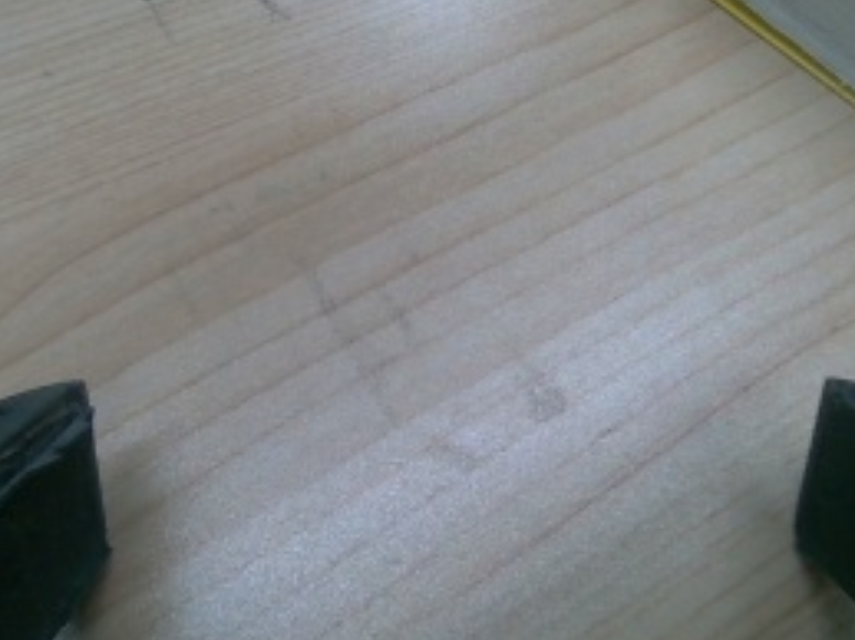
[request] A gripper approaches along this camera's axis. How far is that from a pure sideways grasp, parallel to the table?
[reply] Roughly 61 degrees.
